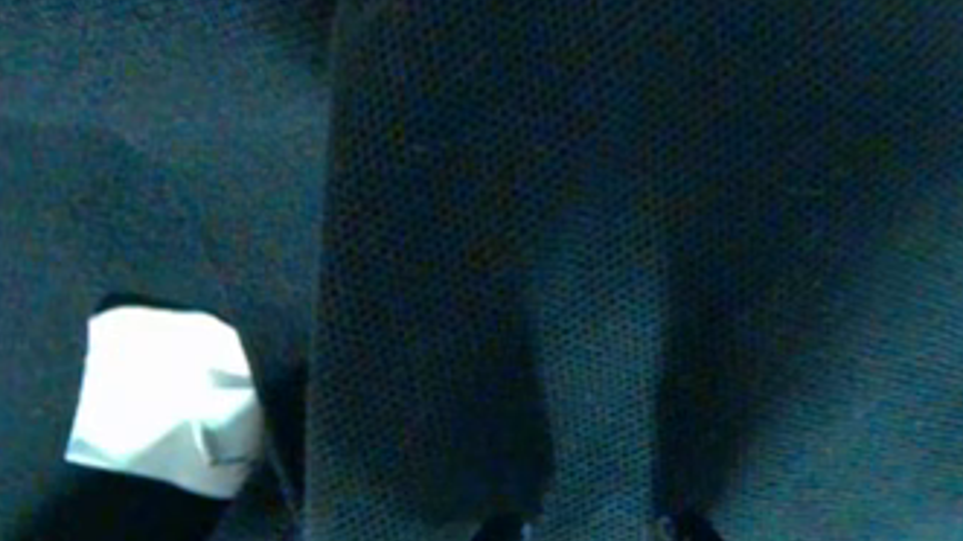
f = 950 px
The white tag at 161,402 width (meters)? Probably around 0.027 m.
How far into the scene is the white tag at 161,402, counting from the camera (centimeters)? That's 14.3 cm.
